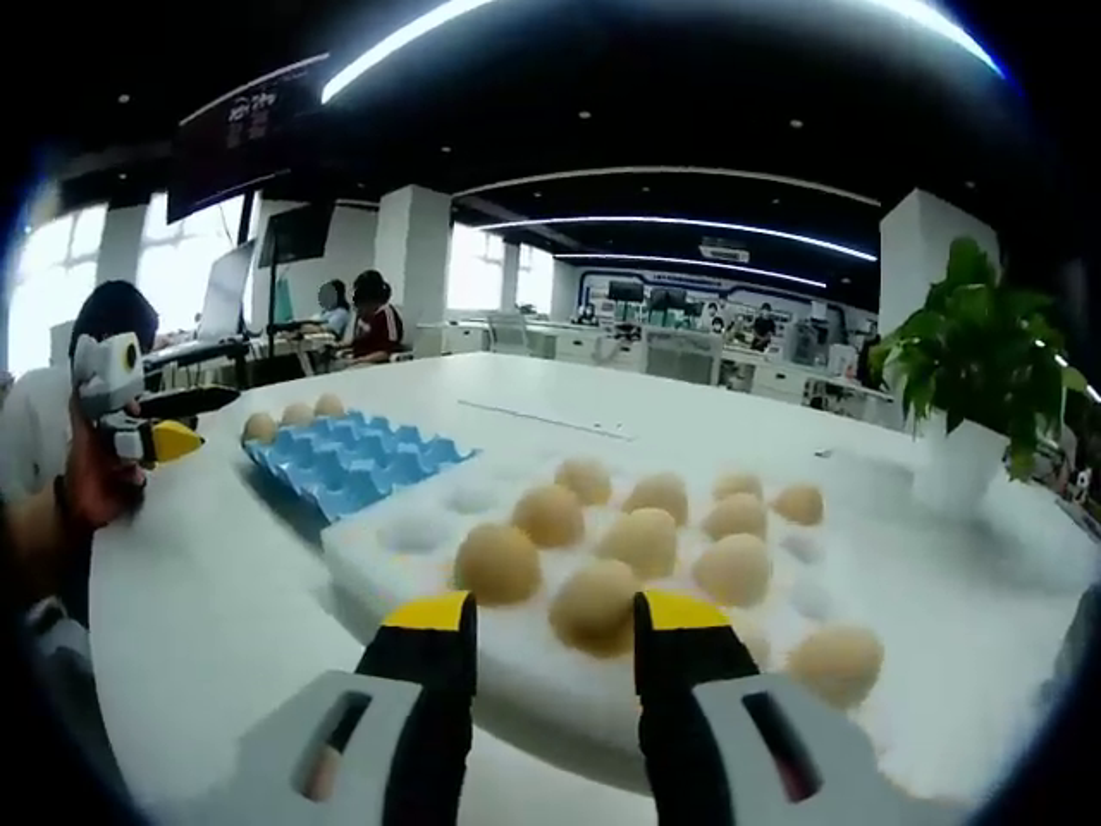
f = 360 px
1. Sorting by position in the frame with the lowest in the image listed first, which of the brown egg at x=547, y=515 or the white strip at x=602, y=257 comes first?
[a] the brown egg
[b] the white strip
[a]
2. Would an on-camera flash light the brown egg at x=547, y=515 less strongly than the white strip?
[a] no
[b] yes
[a]
